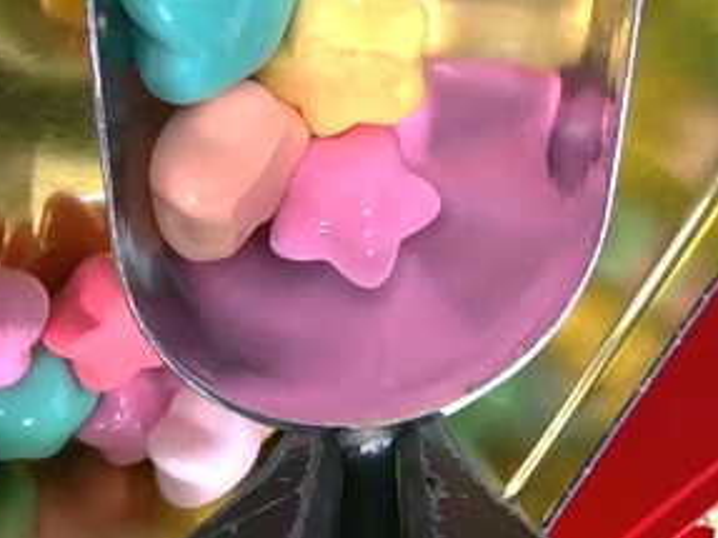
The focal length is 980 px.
Straight-line distance, the surface at <599, 136> to the surface at <251, 196>: 0.043 meters.
The distance between the lens and the surface at <251, 196> is 0.121 meters.
As the crow flies, the surface at <496, 53> to the surface at <241, 88> is 0.032 meters.
